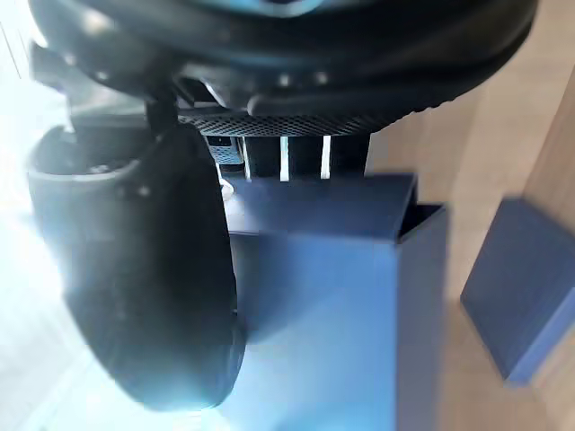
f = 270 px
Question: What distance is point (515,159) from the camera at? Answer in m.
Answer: Around 0.493 m

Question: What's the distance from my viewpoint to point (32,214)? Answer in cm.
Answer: Around 4.3 cm

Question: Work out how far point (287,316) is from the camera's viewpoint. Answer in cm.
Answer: Around 7.1 cm

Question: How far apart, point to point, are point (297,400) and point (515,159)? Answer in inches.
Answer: Around 23.5 in

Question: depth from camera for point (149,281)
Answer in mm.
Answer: Around 46 mm

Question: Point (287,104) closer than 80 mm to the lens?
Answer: Yes

